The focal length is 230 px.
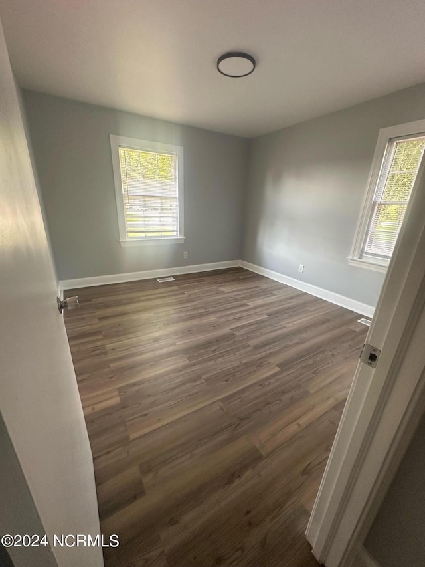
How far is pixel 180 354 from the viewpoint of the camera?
2.10 meters

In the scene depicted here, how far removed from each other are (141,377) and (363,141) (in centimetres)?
362

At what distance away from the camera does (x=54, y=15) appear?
1.58 metres

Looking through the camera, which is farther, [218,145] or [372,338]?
[218,145]

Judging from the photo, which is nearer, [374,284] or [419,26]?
[419,26]

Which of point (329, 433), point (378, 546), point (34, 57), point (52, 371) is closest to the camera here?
point (52, 371)

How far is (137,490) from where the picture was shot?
111cm

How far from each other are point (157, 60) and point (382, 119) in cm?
251

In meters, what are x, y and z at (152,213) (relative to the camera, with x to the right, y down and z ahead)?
(-1.03, -1.21, 3.87)

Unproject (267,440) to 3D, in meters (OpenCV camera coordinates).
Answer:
(0.33, 0.95, 1.37)

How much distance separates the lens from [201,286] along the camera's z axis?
382 centimetres

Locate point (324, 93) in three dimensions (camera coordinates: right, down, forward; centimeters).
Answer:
(126, -214, 254)

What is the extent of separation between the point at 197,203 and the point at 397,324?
407cm

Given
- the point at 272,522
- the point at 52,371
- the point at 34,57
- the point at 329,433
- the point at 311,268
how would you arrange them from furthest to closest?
the point at 311,268 > the point at 34,57 > the point at 329,433 > the point at 272,522 > the point at 52,371

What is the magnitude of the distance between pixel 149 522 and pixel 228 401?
2.52 feet

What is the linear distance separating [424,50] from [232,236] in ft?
11.2

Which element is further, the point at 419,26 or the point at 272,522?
the point at 419,26

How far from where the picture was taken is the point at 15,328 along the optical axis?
0.38 meters

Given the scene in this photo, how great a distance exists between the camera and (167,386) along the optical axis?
5.71 ft

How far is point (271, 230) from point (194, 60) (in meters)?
2.75

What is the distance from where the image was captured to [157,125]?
11.5 feet

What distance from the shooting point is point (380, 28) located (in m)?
1.61

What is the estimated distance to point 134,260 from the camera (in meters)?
3.93
